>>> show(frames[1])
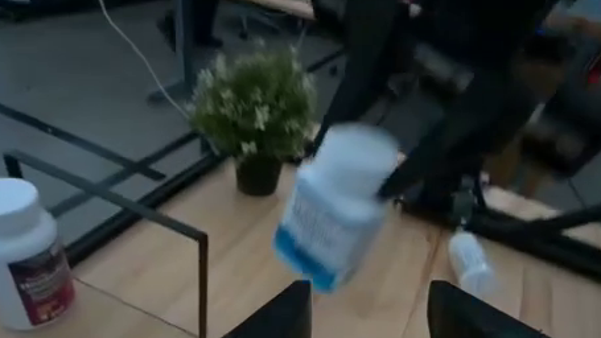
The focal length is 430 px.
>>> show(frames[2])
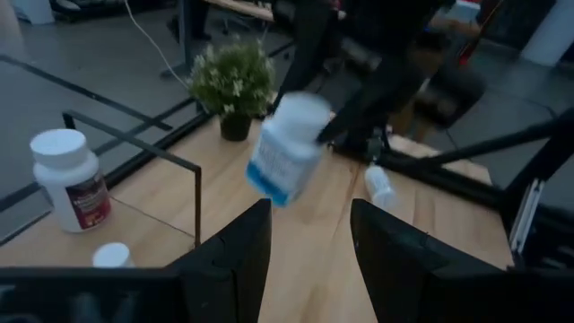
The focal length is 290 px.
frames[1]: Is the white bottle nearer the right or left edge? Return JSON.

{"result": "left"}

